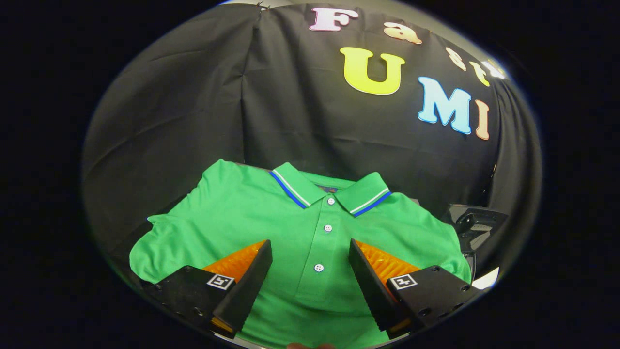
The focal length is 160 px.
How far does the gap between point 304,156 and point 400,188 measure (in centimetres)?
57.4

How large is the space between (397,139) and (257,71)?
79.3 cm

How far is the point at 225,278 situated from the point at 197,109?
2.346 ft

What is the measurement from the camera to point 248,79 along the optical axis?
561 millimetres

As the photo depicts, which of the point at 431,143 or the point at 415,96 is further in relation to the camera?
the point at 431,143

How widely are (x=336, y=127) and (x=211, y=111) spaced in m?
0.588

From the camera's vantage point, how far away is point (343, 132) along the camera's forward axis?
72.4cm

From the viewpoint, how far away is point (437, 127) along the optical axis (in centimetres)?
59.8

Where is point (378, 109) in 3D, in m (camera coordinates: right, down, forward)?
(0.307, -0.393, 0.644)

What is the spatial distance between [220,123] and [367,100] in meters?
0.694

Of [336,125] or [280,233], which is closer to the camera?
[280,233]

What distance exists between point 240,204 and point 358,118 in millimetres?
685

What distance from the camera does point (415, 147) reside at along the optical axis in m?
0.685

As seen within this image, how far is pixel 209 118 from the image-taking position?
532mm

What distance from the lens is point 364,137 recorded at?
0.720 meters

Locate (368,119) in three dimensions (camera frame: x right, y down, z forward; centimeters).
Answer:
(26.1, -33.9, 67.5)

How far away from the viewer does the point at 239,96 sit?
594 millimetres

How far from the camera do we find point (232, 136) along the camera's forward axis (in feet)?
2.217

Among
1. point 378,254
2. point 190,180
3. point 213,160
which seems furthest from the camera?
point 213,160

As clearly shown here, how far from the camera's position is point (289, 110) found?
2.213ft

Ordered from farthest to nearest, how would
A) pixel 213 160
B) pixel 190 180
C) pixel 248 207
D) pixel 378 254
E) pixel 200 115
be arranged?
pixel 213 160 > pixel 190 180 > pixel 200 115 > pixel 248 207 > pixel 378 254

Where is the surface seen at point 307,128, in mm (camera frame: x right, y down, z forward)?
(-34, -291, 726)

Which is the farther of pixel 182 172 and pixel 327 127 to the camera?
pixel 327 127
